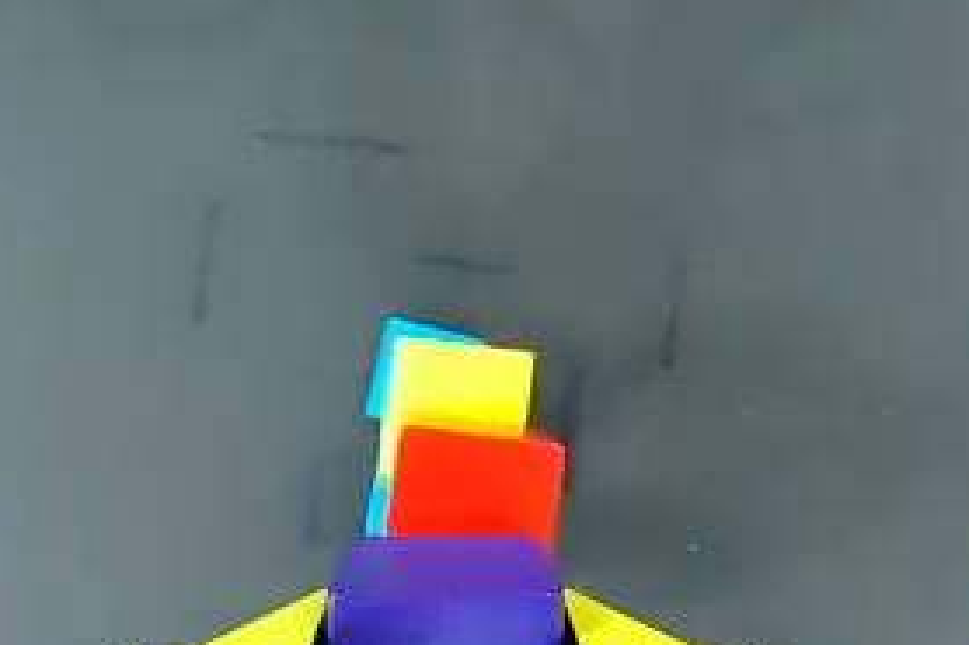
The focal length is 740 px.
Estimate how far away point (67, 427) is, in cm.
23.8
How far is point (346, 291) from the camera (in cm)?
24.4
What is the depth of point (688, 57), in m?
0.251
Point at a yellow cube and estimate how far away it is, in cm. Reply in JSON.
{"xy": [444, 385], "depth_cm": 15.6}
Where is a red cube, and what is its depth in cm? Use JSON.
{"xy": [461, 482], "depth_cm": 12.7}
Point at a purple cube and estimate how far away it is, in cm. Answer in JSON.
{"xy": [444, 629], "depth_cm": 8.4}
